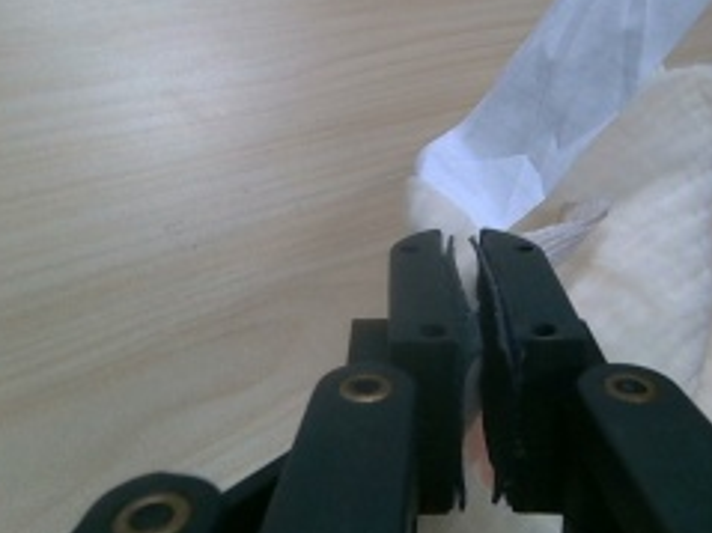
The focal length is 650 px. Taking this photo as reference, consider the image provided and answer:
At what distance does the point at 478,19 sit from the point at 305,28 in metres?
0.098

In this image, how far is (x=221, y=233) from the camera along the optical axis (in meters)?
0.207

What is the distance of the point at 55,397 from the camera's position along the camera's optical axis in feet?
0.539

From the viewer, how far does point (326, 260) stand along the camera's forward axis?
20.7cm

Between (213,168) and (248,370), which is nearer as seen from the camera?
(248,370)

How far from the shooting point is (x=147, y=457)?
158 millimetres

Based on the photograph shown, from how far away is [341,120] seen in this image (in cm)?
25.6

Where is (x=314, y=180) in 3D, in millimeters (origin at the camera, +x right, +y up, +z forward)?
(-14, 31, 231)

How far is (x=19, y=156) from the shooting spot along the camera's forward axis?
0.215m

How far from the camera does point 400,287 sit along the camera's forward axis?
9.1 centimetres

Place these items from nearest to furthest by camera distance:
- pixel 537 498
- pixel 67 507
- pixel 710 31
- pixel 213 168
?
1. pixel 537 498
2. pixel 67 507
3. pixel 213 168
4. pixel 710 31

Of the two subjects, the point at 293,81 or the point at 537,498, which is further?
the point at 293,81

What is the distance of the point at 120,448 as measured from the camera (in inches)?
6.25

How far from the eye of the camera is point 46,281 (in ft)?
0.606

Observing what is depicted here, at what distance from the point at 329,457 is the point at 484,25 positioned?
0.317 metres

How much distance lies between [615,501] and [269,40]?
10.44 inches

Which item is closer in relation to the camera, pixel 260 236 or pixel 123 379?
pixel 123 379

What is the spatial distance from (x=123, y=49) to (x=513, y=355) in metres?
0.237

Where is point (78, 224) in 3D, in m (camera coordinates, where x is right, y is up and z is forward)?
(-0.083, 0.013, 0.200)

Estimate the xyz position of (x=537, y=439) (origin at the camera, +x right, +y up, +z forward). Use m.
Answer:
(0.022, -0.021, 0.076)

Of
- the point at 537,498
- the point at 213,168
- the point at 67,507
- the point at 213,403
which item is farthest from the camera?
the point at 213,168

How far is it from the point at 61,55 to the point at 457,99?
161 millimetres

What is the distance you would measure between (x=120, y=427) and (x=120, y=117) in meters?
0.121
